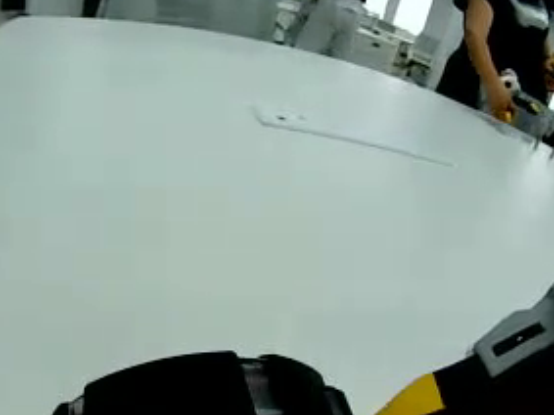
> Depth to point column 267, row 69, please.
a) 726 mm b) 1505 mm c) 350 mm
a)
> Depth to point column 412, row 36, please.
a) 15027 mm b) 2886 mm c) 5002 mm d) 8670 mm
c)
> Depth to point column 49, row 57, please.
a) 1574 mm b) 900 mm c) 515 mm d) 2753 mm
c)
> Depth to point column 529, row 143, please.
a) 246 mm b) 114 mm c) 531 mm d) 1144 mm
d)
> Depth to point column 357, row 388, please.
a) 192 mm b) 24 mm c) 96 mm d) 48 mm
a)
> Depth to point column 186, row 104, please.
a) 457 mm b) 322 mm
a)
